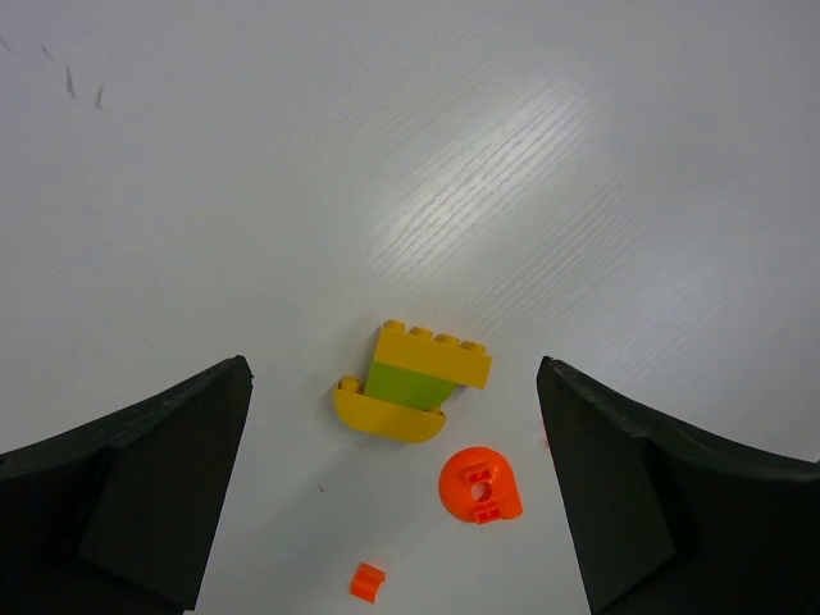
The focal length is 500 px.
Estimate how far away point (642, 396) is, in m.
0.320
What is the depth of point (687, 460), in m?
0.072
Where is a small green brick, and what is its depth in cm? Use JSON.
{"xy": [397, 385], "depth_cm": 27.4}
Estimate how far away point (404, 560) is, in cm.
30.5
